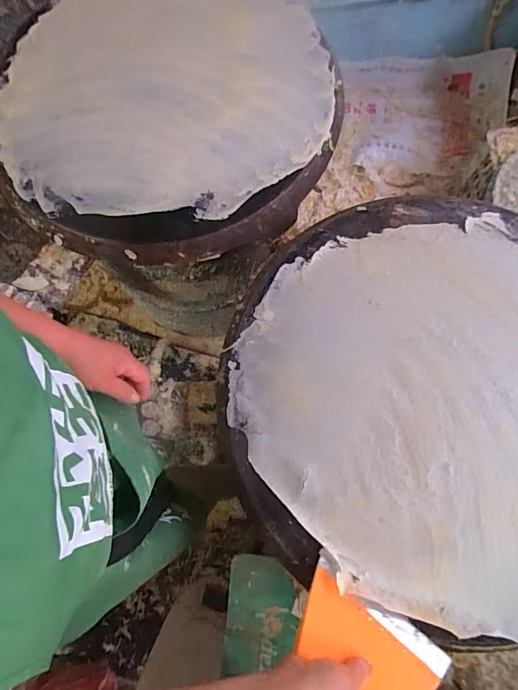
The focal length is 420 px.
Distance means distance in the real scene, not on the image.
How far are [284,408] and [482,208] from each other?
1.485ft

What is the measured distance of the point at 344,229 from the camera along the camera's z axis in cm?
67.5

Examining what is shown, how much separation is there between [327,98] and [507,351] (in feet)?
1.716

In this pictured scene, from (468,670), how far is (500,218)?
747mm

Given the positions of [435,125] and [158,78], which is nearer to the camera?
[158,78]

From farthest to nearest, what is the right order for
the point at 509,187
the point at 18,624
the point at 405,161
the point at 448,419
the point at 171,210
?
the point at 405,161, the point at 509,187, the point at 171,210, the point at 448,419, the point at 18,624

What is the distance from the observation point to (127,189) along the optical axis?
26.72 inches

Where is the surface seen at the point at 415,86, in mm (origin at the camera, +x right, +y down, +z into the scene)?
(629, -1044, 1706)

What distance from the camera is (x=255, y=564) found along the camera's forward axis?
2.547 ft

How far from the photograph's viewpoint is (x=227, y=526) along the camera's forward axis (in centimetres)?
127.6

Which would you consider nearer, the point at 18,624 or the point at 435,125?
the point at 18,624

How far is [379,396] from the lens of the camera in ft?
1.974

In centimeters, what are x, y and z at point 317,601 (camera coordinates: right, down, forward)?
(7.2, 32.1, 52.4)

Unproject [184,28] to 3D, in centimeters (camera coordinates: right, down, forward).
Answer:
(-14.2, -59.9, 78.3)

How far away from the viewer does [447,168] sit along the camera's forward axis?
1.563 m

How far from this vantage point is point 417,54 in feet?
5.212

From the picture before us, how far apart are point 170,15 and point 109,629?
1.554 m

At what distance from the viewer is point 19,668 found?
0.718ft

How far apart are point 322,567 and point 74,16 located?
1.056 m

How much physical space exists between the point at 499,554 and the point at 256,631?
1.485 feet

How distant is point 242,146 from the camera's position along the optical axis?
2.360 ft

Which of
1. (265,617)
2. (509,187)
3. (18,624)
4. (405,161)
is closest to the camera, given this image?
(18,624)

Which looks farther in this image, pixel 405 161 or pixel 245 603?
pixel 405 161
